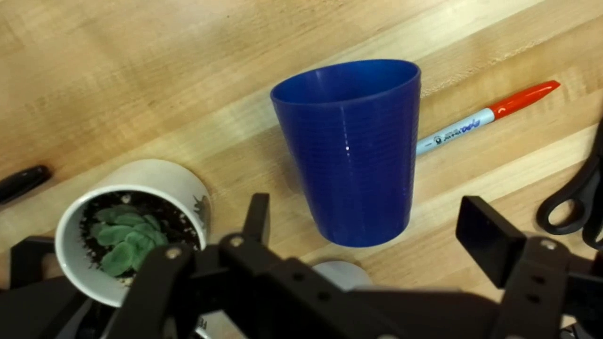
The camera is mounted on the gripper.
Is a finger opening of 5 cm too small for the dark blue cup seen at 353,165? yes
Does the dark blue cup seen at 353,165 need to move down or up in the image so that it reaches the succulent seen at 124,235? down
To get the succulent seen at 124,235 over to the red-capped white marker seen at 471,123, would it have to go right or left in the image? right
Does the dark blue cup seen at 353,165 appear to the left or to the right of the red-capped white marker seen at 471,123 in the frame? left
vertically in the picture, does the red-capped white marker seen at 471,123 go down or up to reach the succulent seen at 124,235? down
